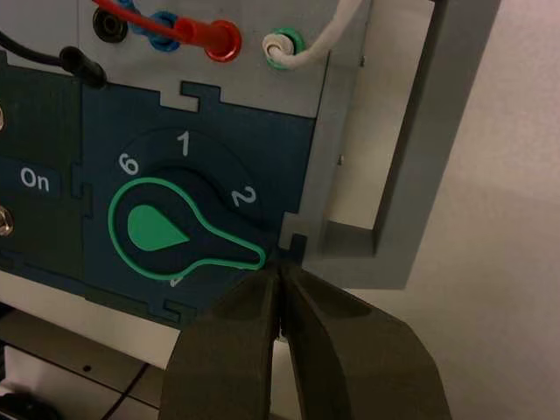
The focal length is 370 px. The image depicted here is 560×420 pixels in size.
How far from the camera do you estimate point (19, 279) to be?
0.307 m

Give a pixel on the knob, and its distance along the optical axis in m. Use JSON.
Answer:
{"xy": [161, 231], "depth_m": 0.139}

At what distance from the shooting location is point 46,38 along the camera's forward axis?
0.479 ft

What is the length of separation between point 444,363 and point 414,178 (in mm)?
173

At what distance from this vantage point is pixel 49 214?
6.85 inches

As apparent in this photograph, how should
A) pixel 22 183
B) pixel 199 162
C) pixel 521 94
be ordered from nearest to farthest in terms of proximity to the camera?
pixel 199 162
pixel 22 183
pixel 521 94

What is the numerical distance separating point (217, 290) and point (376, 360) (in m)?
0.106

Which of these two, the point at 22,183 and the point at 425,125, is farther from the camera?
the point at 22,183

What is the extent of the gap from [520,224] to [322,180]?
141 millimetres

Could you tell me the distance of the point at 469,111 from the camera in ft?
0.668

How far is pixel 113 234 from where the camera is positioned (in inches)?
5.66

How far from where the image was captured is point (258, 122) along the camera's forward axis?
140mm

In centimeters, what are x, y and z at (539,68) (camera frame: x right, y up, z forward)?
(12.8, 7.0, 19.2)

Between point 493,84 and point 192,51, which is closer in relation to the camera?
point 192,51

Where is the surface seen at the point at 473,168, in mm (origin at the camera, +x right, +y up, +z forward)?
(106, 23, 212)

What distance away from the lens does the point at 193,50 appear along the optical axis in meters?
0.136

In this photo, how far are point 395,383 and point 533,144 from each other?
0.185 meters

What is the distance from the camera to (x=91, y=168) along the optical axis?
0.161m
